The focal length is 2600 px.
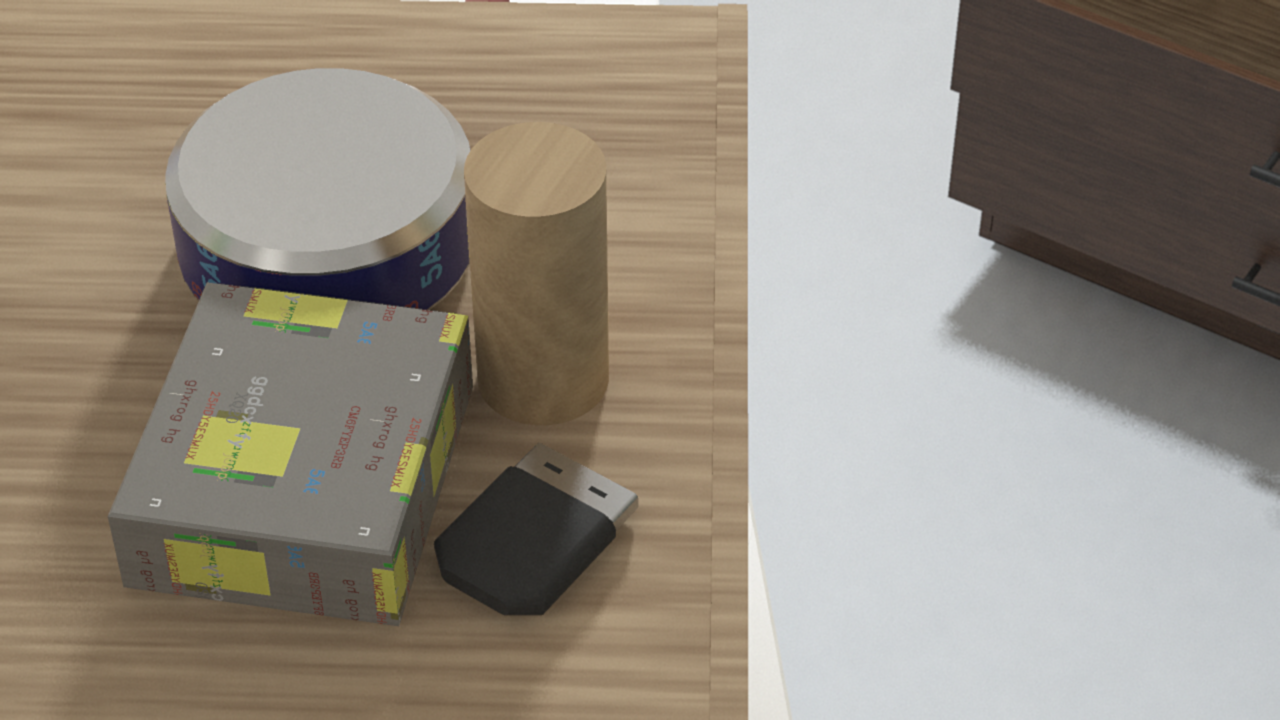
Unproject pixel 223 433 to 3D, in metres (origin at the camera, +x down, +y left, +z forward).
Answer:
(0.019, 0.105, 0.655)

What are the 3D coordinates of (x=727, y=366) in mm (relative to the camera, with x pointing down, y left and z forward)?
(2, -24, 711)

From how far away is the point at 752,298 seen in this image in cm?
270.1

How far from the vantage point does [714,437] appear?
69.3 centimetres

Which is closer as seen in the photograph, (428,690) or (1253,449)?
(428,690)

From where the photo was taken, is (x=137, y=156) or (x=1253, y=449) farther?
(x=1253, y=449)

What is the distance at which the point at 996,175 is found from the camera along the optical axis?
8.220ft

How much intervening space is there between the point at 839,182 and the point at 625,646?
7.250 ft

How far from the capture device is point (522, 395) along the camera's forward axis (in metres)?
0.689

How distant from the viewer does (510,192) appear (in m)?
0.649

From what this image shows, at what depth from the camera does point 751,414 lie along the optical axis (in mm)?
2586

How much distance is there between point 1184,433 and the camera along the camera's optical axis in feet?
8.424

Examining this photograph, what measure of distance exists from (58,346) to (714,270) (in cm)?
18.4

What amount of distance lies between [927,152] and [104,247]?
2.177m

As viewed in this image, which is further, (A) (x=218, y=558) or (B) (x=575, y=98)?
(B) (x=575, y=98)

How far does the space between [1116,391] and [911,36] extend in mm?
590

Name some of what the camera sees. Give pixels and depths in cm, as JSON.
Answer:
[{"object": "cylinder", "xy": [539, 271], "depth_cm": 65.6}, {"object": "can", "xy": [323, 190], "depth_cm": 71.0}]

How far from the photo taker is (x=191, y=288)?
2.377 ft
